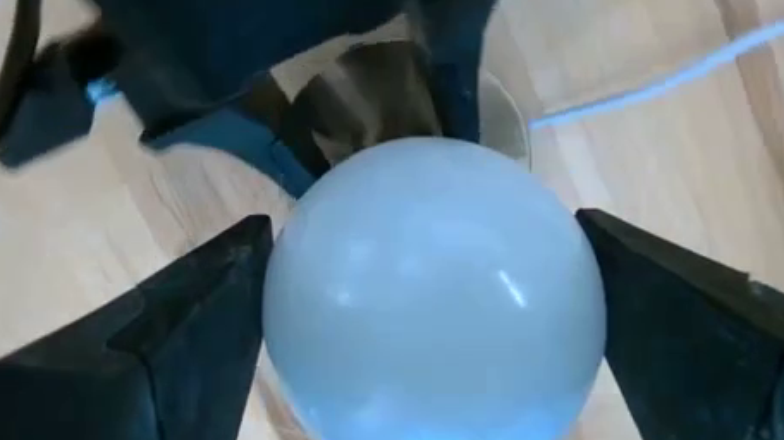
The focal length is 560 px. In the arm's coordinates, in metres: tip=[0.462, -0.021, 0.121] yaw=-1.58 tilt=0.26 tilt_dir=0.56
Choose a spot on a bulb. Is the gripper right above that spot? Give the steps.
Bulb: at (428, 293)
Where the gripper would land: (425, 247)
Gap right in the picture ≈ 0.002 m
Gap up in the picture ≈ 0.001 m
Picture right, in the arm's axes = (cos(yaw), sin(yaw)) = (cos(-1.58), sin(-1.58)) = (-0.009, -1.000)
Picture up, in the arm's axes = (-sin(yaw), cos(yaw)) = (1.000, -0.009)
Move = gap right × picture right + gap up × picture up = 0.002 × (-0.009, -1.000) + 0.001 × (1.000, -0.009) = (0.001, -0.002) m
Goal = tip + move = (0.462, -0.021) + (0.001, -0.002) = (0.463, -0.023) m
Distance to move = √(0.001² + (-0.002)²) = 0.002 m
Lined up (within 0.02 m)? 0.002 < 0.02, so yes
